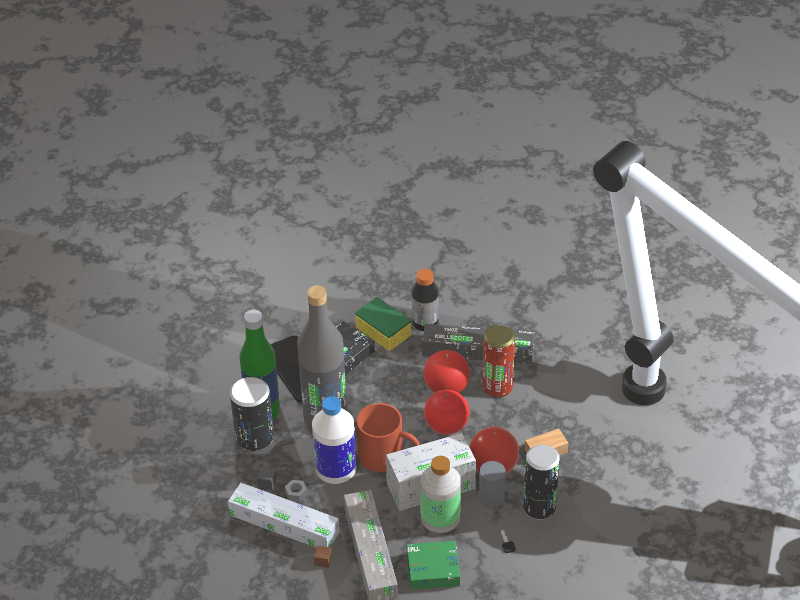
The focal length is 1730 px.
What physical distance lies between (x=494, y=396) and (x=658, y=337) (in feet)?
1.005

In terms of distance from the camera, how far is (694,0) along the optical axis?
385.5cm

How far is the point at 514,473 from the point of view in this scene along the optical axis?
2905 millimetres

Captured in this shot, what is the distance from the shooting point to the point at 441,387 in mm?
2987

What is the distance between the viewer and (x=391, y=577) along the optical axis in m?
2.713

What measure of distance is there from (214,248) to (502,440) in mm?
764

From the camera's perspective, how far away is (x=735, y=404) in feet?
9.864

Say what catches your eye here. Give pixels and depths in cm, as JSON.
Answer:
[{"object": "bottle", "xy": [440, 496], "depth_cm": 275.3}, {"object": "cylinder", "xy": [492, 484], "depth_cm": 281.1}]

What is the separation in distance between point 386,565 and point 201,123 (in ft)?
3.985

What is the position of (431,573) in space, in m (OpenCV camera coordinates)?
(0.050, 0.431, 2.731)

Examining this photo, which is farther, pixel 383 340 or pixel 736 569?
pixel 383 340

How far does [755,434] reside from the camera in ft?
9.704

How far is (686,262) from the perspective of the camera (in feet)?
10.696

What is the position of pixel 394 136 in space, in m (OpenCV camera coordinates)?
(-0.011, -0.333, 3.535)

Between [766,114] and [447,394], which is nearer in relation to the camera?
[447,394]

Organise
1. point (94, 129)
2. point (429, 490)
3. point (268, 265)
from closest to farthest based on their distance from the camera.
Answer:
point (429, 490)
point (268, 265)
point (94, 129)

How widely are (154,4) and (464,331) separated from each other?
1.253 meters

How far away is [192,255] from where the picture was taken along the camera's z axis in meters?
3.294
